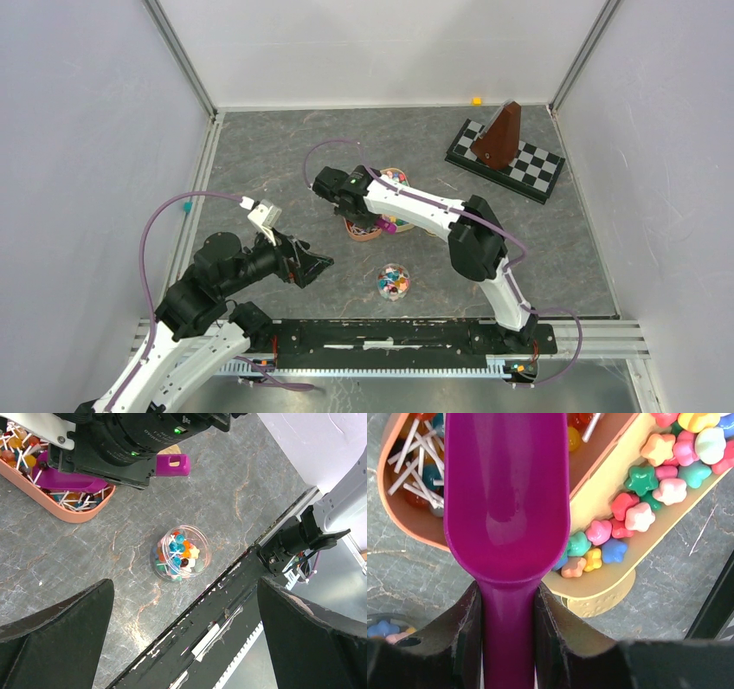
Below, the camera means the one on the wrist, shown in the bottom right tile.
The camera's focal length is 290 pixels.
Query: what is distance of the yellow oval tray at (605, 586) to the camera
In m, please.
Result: 0.257 m.
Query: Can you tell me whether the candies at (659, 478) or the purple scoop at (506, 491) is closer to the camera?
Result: The nearer one is the purple scoop.
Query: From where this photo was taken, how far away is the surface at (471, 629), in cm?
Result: The camera is 8.6 cm from the surface at (471, 629).
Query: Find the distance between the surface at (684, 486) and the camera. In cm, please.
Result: The depth is 22.6 cm.
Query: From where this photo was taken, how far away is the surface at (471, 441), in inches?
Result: 5.6 in, roughly.
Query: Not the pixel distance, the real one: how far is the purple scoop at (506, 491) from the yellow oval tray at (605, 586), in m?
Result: It comes to 0.141 m.
